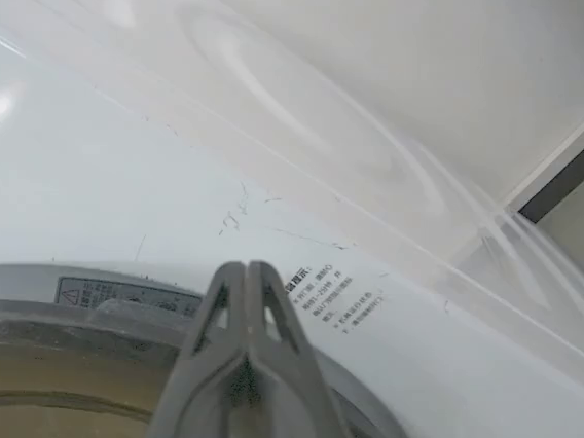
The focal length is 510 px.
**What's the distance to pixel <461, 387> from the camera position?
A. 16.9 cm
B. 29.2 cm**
B. 29.2 cm

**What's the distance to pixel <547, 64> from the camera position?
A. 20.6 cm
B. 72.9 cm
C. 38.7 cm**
B. 72.9 cm

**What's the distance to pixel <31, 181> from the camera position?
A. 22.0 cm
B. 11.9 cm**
A. 22.0 cm

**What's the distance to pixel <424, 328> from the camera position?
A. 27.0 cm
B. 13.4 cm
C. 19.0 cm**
A. 27.0 cm

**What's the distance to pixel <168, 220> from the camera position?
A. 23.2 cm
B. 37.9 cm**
A. 23.2 cm

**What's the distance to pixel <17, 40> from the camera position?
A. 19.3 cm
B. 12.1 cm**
A. 19.3 cm

